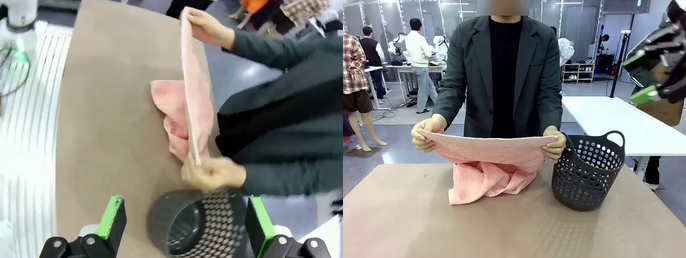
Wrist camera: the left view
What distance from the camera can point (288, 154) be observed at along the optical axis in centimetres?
58.3

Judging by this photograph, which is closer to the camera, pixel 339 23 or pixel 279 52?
pixel 279 52

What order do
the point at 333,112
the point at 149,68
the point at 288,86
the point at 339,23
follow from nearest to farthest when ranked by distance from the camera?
1. the point at 333,112
2. the point at 288,86
3. the point at 149,68
4. the point at 339,23

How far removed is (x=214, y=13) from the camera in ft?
9.322

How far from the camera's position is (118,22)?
2.649 ft

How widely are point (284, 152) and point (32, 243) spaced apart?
841 mm

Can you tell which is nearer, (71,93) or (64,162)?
(64,162)

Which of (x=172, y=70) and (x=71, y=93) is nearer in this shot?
(x=71, y=93)

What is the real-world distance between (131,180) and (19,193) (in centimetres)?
38.3

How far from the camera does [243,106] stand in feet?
2.585

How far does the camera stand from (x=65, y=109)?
0.595 m

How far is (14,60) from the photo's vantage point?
0.682 meters

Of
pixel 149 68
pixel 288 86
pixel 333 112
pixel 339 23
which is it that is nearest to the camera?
pixel 333 112

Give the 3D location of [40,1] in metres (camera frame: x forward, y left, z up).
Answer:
(1.491, 1.185, 1.159)

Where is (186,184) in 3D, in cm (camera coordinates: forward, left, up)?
(70.4, -4.8, -18.2)

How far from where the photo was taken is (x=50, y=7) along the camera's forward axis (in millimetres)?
1651

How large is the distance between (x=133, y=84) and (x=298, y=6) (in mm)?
2683

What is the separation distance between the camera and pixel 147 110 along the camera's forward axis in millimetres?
730

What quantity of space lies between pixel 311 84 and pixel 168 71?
20.51 inches

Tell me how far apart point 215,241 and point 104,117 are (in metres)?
0.500

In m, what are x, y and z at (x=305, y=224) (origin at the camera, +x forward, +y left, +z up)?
(2.337, -1.779, -1.252)

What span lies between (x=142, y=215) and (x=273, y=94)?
0.568m

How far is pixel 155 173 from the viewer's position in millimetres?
666
